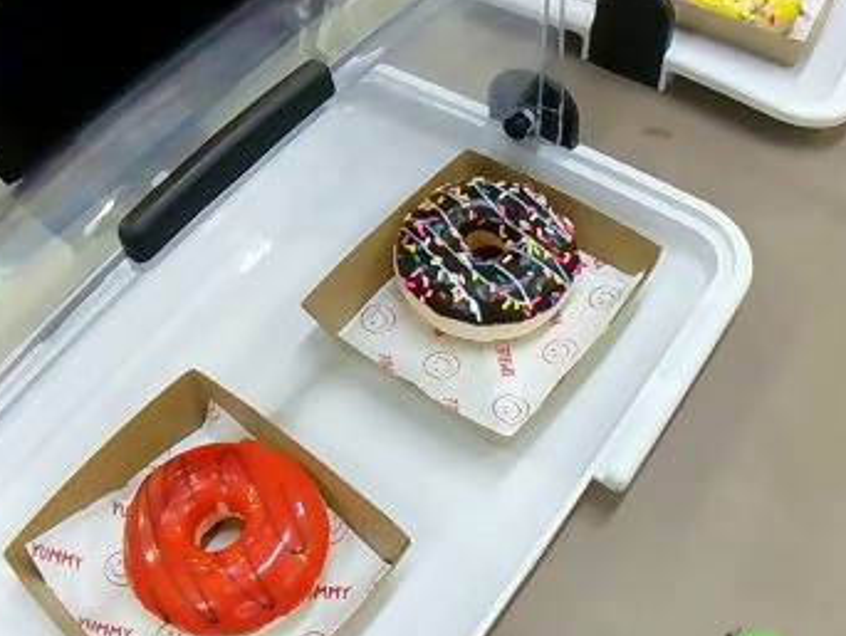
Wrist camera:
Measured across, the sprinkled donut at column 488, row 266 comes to 91 millimetres.
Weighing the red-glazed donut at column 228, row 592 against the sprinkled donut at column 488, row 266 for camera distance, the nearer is the red-glazed donut.
